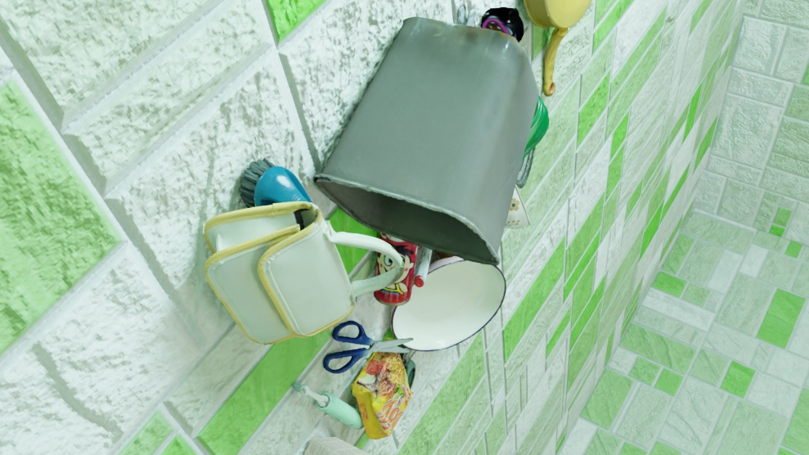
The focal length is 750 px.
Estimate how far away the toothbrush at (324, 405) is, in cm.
105.1
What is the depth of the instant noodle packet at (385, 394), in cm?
113.5
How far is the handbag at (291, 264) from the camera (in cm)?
73.9
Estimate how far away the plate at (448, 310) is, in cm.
115.4
